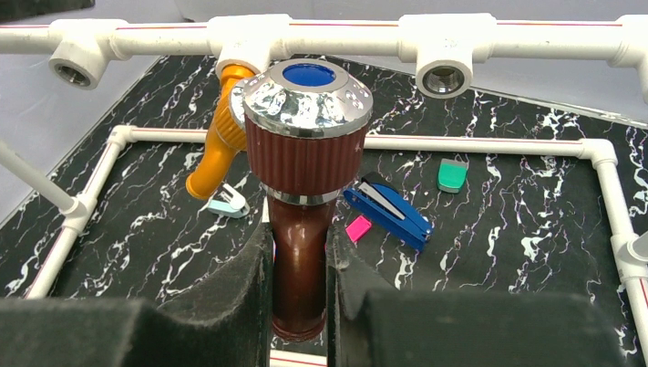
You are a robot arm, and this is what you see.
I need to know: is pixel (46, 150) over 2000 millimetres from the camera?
no
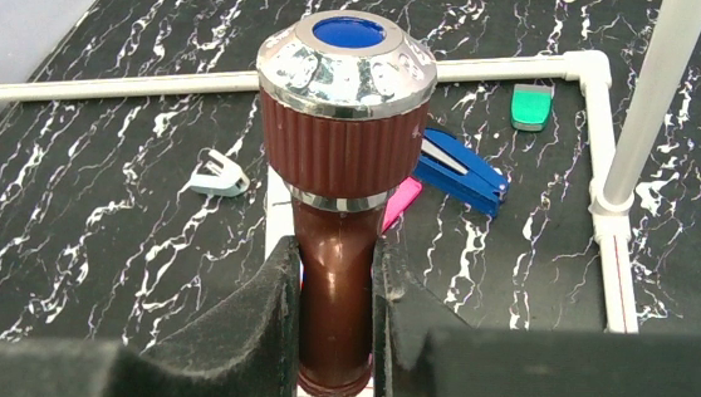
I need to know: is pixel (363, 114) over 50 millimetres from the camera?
yes
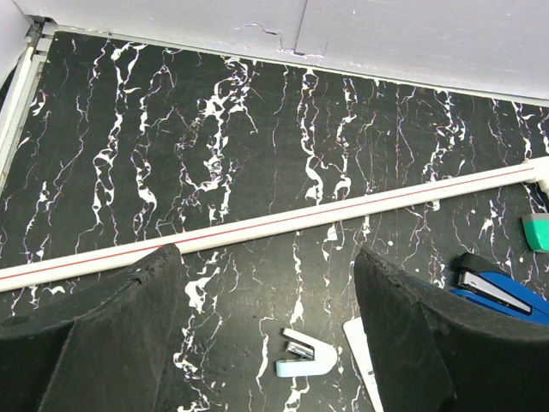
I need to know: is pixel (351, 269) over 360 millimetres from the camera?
yes
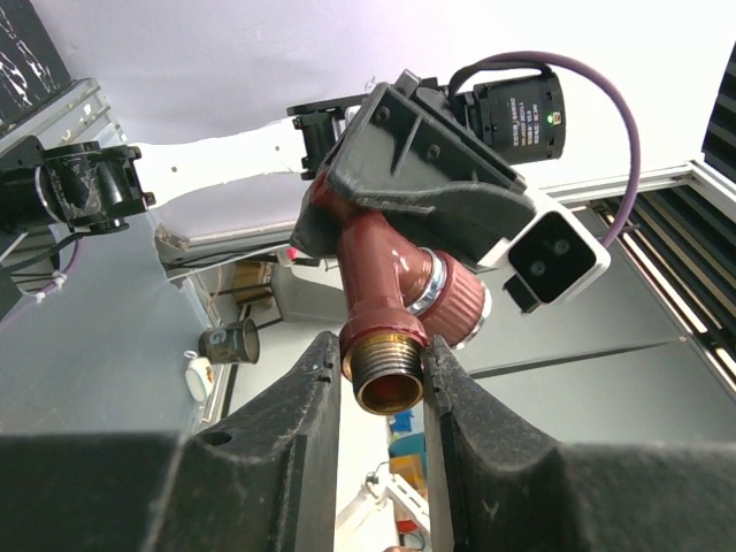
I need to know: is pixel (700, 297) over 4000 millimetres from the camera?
no
